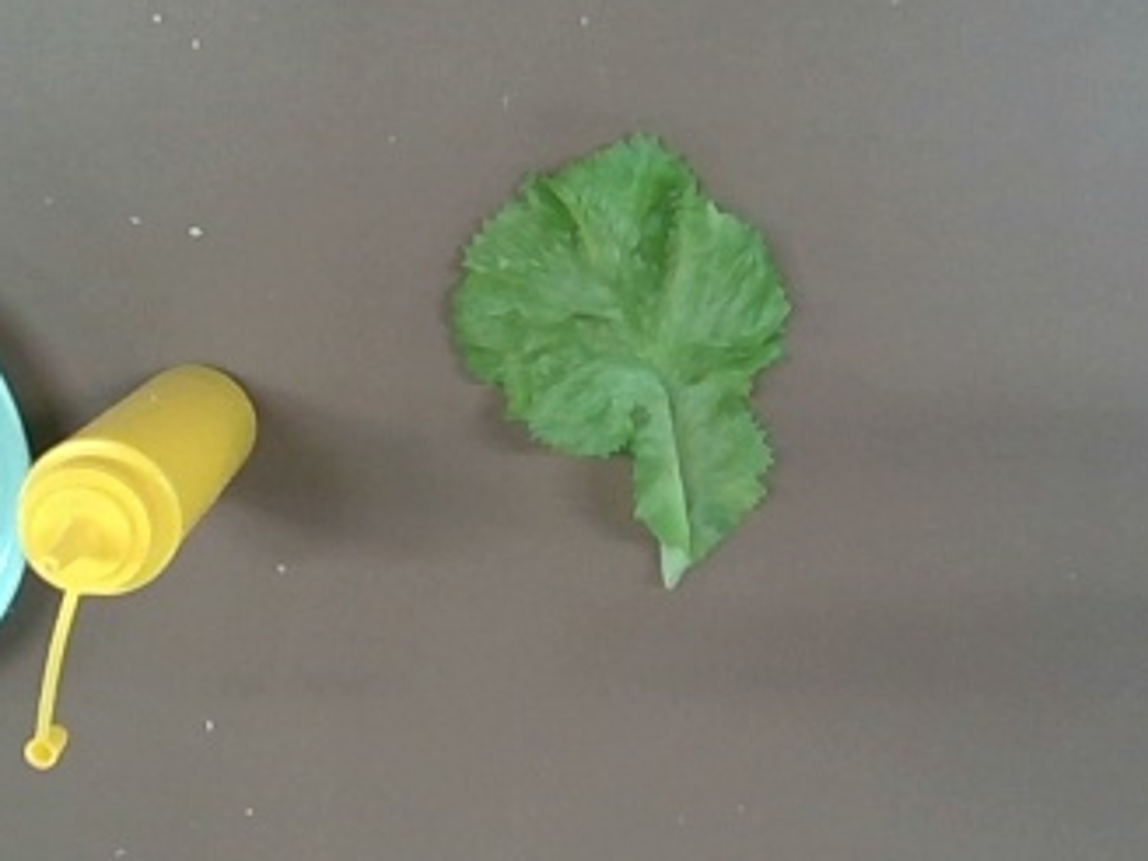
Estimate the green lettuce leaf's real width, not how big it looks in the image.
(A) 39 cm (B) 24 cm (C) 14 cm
(C)
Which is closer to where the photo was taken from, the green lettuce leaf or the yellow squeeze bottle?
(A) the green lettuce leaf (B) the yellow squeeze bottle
(B)
